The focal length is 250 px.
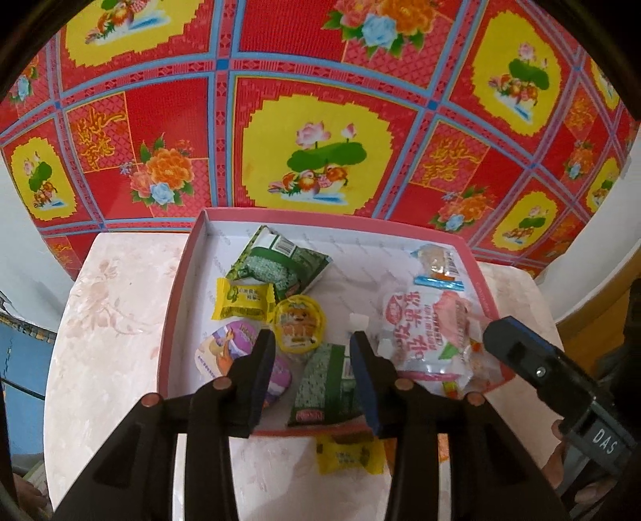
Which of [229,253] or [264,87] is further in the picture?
[229,253]

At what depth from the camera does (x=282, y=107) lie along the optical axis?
137 mm

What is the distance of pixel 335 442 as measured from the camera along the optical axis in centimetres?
12.7

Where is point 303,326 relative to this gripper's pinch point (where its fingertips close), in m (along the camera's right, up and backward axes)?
(-0.005, -0.001, -0.034)

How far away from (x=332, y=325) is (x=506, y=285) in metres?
0.276

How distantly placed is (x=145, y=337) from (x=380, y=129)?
23.6cm

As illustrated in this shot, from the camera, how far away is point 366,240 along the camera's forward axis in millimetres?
246

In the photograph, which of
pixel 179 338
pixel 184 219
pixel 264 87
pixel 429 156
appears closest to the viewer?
pixel 264 87

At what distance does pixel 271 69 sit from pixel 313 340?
182mm

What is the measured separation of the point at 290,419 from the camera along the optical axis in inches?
5.01

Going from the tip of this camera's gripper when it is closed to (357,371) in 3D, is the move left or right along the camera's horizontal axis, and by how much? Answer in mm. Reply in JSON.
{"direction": "right", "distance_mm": 21}

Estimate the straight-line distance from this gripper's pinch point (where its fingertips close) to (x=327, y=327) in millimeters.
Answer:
60

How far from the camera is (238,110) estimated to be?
0.442ft

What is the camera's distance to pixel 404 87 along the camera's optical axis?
0.125 meters

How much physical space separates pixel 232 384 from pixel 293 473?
103mm

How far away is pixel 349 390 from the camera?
0.127m

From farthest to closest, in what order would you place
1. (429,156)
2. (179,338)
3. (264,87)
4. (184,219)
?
(184,219) → (429,156) → (179,338) → (264,87)

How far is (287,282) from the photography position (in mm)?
176

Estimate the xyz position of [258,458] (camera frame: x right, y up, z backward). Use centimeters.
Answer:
(-3.4, -12.0, -12.3)

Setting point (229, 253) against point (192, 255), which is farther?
point (229, 253)

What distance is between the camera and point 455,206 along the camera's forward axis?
21.9 cm

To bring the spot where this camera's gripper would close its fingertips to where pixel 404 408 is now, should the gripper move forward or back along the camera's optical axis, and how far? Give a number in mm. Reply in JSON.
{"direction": "back", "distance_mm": 63}

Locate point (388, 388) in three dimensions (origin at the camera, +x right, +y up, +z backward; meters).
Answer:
(0.027, -0.041, -0.077)

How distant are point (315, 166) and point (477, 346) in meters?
0.195

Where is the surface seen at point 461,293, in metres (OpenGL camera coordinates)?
(0.170, -0.023, -0.239)

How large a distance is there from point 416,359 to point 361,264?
109 mm

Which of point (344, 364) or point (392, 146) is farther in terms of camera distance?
point (392, 146)
